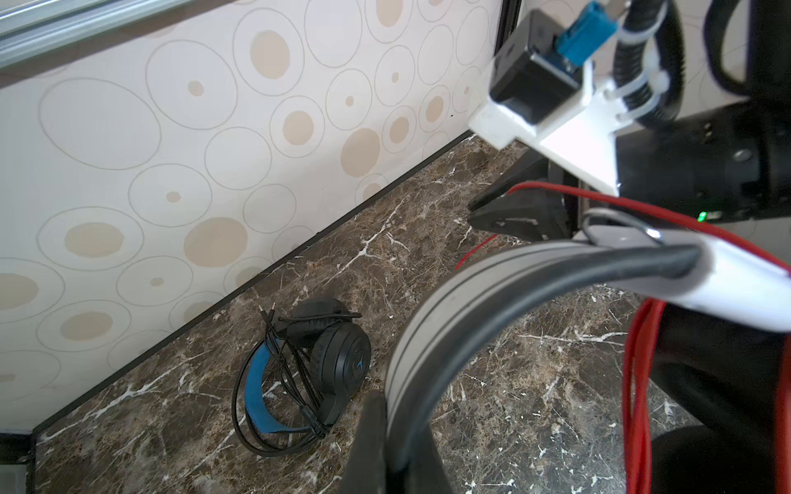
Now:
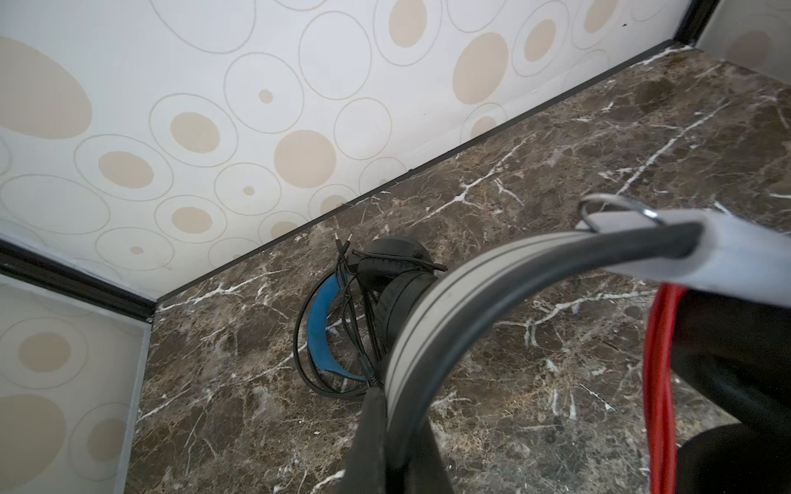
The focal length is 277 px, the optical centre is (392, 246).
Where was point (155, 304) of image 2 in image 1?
[30, 436]
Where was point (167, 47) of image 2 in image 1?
[65, 171]
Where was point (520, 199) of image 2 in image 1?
[407, 247]
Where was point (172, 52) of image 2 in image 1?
[71, 174]
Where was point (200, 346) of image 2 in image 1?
[113, 462]
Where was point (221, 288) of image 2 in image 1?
[131, 390]
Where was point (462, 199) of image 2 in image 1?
[365, 253]
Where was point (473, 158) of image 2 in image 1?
[368, 218]
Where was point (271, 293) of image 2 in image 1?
[196, 379]
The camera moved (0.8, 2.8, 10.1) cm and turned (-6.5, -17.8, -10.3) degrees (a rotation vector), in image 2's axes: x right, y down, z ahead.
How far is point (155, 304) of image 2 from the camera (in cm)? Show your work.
Same point in image 1: (30, 436)
Lens distortion: small, but non-square pixels can throw off triangulation
Depth by eye ≈ 57.5 cm
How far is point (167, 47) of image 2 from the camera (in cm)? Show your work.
Same point in image 1: (65, 171)
Lens distortion: small, but non-square pixels can throw off triangulation
Depth by eye ≈ 32.2 cm
